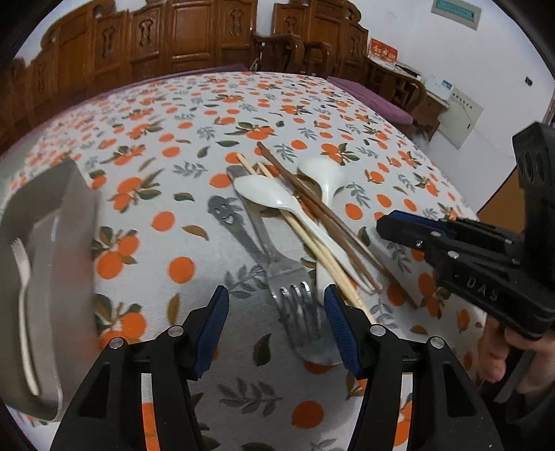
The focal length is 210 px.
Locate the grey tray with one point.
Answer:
(80, 222)

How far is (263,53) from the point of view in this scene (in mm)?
709

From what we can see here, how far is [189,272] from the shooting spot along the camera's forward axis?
14.1 cm

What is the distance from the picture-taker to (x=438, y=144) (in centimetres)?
123.2

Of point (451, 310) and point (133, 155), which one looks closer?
point (451, 310)

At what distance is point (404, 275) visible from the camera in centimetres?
17.0

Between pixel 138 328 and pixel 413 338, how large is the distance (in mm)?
210

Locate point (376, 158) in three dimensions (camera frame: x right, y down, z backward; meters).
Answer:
(0.148, -0.116, -0.279)

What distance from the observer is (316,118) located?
320mm

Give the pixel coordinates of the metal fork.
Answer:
(295, 295)

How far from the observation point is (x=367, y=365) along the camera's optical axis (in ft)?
0.199

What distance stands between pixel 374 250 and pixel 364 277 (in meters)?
0.032

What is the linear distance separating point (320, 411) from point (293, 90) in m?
0.535

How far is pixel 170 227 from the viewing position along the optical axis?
0.521 ft

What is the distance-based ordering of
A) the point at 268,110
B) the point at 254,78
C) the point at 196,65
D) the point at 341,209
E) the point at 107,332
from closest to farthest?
the point at 107,332, the point at 341,209, the point at 268,110, the point at 254,78, the point at 196,65

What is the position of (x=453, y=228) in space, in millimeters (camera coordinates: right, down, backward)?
(136, -6, -123)

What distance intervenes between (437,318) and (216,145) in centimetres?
30.2

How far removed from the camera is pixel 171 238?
0.153 meters

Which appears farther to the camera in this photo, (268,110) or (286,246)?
(268,110)
